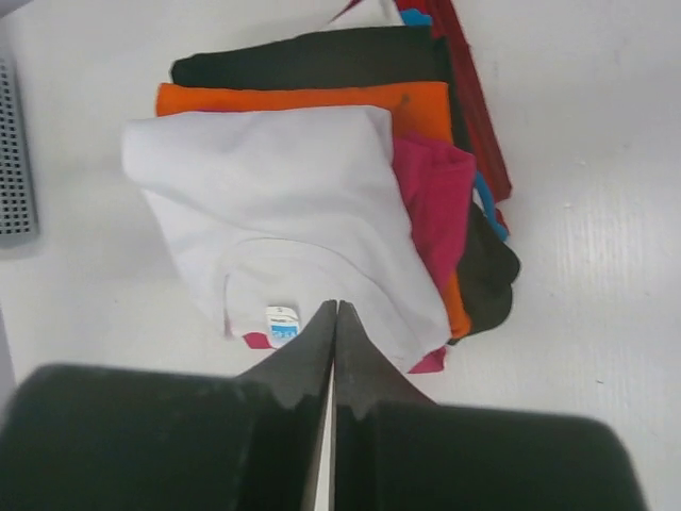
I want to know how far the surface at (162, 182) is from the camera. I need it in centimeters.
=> Roughly 29.6cm
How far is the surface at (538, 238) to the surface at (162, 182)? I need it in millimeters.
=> Roughly 305mm
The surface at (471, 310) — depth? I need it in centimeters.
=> Roughly 32.0cm
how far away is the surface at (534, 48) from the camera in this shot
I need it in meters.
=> Roughly 0.334m
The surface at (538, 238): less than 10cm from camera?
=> No
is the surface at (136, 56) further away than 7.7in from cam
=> Yes
